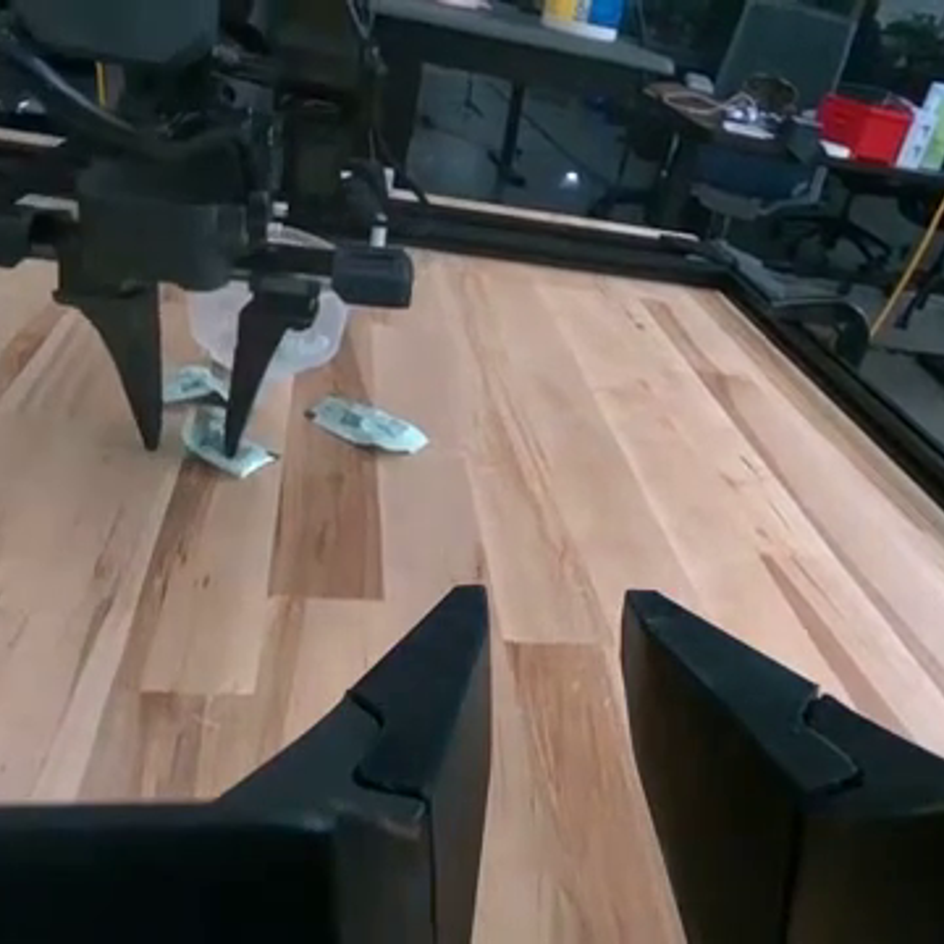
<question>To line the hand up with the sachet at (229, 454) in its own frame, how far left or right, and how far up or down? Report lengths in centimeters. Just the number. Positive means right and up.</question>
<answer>[-12.8, -7.1]</answer>
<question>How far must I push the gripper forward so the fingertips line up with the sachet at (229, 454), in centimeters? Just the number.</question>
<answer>26.8</answer>
